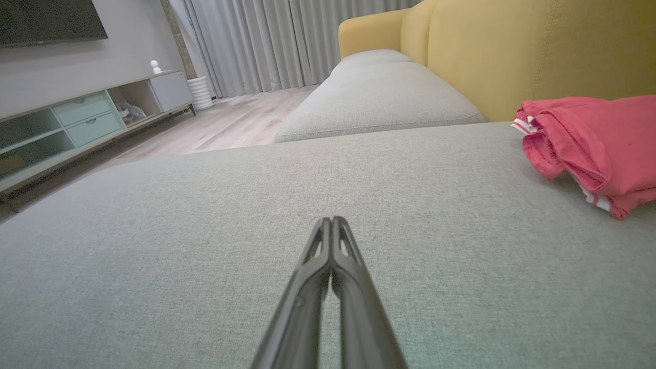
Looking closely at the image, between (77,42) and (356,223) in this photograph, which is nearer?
(356,223)

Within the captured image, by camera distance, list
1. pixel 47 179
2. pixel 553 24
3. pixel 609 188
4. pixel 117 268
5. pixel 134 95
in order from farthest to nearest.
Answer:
pixel 134 95
pixel 47 179
pixel 553 24
pixel 117 268
pixel 609 188

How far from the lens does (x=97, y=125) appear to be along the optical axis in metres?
1.809

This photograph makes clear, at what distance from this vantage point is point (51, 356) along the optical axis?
7.05 inches

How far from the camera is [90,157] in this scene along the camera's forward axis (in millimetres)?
2050

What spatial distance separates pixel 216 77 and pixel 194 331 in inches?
166.57

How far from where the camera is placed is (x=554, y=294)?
0.517 feet

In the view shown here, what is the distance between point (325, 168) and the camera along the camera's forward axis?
32.5cm

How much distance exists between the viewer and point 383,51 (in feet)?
6.919

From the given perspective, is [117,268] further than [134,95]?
No

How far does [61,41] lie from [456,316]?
2918mm

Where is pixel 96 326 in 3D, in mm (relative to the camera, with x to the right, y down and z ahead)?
(-186, 97, 193)

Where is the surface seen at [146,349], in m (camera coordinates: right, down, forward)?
(-0.129, 0.102, 0.174)

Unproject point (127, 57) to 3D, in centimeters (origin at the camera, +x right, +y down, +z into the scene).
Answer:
(-195.2, -143.3, 237.1)

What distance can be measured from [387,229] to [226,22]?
408.5 centimetres

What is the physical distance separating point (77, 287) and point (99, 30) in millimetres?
2927

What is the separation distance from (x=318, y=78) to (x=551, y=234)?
3695 millimetres

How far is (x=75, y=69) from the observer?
1905 mm

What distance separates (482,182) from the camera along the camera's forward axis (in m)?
0.258

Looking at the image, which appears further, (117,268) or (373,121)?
(373,121)

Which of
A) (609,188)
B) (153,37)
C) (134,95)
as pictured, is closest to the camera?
(609,188)

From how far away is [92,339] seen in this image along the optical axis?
18.5cm

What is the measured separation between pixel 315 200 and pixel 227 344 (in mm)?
150
